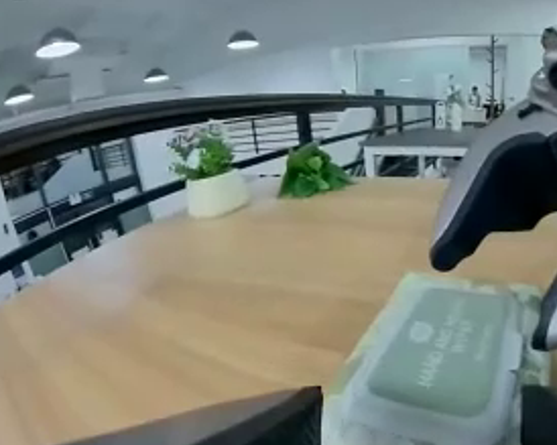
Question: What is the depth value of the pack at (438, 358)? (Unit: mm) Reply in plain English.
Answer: The z-distance from the camera to the pack at (438, 358) is 116 mm.

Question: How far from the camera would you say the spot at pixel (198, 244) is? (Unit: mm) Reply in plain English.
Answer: From the viewpoint of this photo, the spot at pixel (198, 244) is 533 mm away.

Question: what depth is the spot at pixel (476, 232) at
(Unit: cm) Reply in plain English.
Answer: The camera is separated from the spot at pixel (476, 232) by 15.1 cm.

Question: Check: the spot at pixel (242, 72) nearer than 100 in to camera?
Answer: No.

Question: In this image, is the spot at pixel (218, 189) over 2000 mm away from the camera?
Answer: No.

